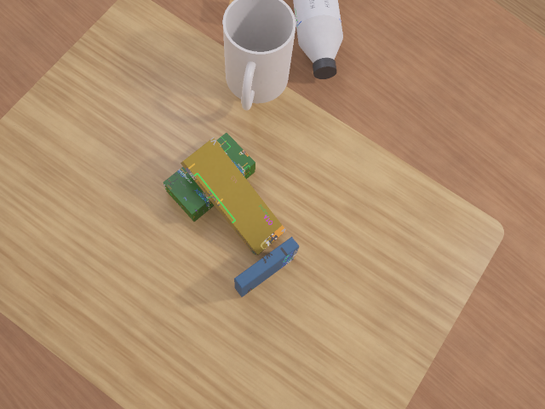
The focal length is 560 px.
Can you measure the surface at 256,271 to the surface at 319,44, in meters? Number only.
0.303

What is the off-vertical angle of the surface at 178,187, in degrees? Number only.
90

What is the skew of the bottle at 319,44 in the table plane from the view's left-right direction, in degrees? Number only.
85

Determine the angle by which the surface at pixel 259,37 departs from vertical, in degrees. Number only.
0

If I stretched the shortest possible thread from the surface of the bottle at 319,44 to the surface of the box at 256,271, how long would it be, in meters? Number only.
0.226

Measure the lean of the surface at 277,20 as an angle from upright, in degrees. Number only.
0

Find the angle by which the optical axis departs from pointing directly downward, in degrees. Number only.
19

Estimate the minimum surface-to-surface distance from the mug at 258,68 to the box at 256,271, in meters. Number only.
0.168

